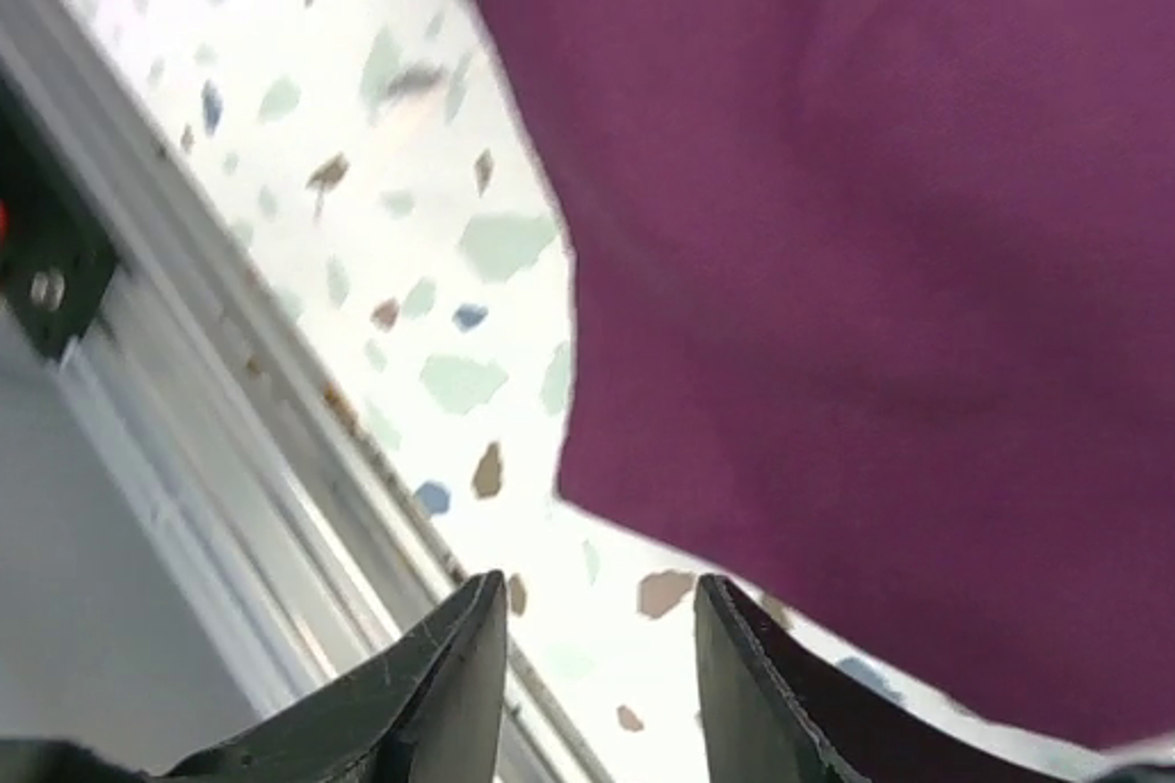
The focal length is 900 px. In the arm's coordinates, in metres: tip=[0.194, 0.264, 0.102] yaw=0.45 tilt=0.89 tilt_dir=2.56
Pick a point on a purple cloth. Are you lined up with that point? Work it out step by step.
Purple cloth: pixel (804, 186)
Spot straight below the gripper: (786, 517)
Gap right in the picture ≈ 0.016 m
Gap up in the picture ≈ 0.071 m
Picture right, in the arm's axes = (cos(yaw), sin(yaw)) = (cos(0.45), sin(0.45)) = (0.900, 0.435)
Picture up, in the arm's axes = (-sin(yaw), cos(yaw)) = (-0.435, 0.900)
Move = gap right * picture right + gap up * picture up = 0.016 * (0.900, 0.435) + 0.071 * (-0.435, 0.900) = (-0.016, 0.071) m
Goal = tip + move = (0.194, 0.264) + (-0.016, 0.071) = (0.178, 0.335) m
Length of the move = sqrt((-0.016)^2 + 0.071^2) = 0.073 m
Lined up (within 0.02 m)? 0.073 >= 0.02, so no
